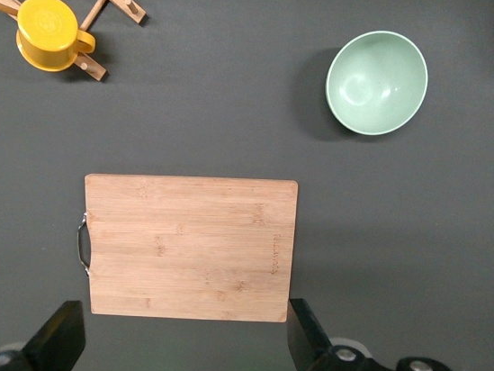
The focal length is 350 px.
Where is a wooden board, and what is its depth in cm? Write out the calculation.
Location: (184, 247)
Endpoints: (91, 243), (291, 251)
Span in the image = sqrt((291 - 91)^2 + (251 - 243)^2) = 200 px
Real span ≈ 32.6 cm
Depth = focal length * real span / span in the image = 350 * 32.6 / 200 = 57.0 cm
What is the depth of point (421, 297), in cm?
58.3
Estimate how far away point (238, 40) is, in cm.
51.3
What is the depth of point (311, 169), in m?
0.55
